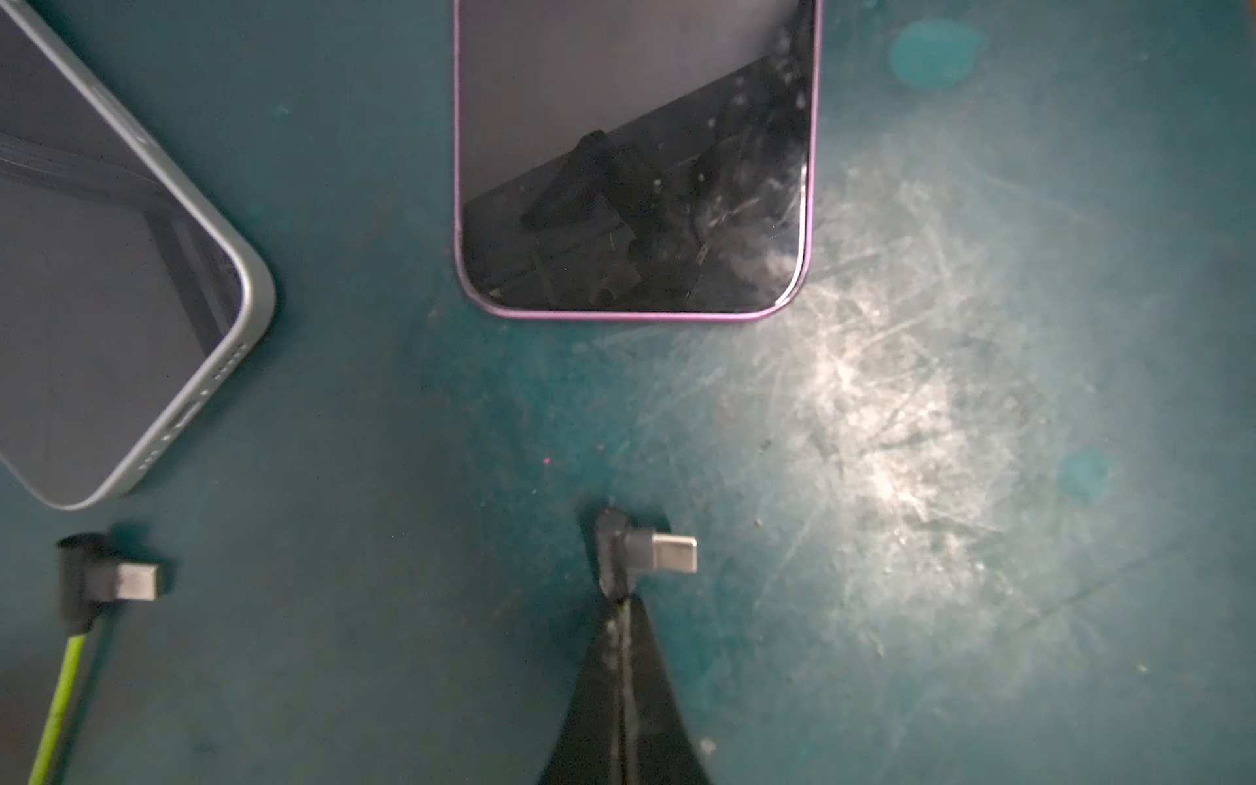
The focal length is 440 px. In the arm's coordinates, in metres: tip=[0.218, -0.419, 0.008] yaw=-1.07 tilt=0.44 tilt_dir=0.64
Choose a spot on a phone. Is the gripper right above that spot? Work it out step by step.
Phone: pixel (634, 116)
Where the gripper would land: (622, 628)
Gap right in the image ≈ 0.003 m
Gap up in the image ≈ 0.100 m
Image right, in the arm's axes = (cos(yaw), sin(yaw)) = (cos(-1.07), sin(-1.07)) = (0.480, -0.877)
Image up, in the arm's axes = (-sin(yaw), cos(yaw)) = (0.877, 0.480)
Move = gap right · image right + gap up · image up = 0.003 · (0.480, -0.877) + 0.100 · (0.877, 0.480) = (0.089, 0.045) m
Goal = tip + move = (0.218, -0.419) + (0.089, 0.045) = (0.307, -0.374) m
Distance to move = √(0.089² + 0.045²) = 0.100 m
Lined up (within 0.02 m)? 0.100 ≥ 0.02, so no
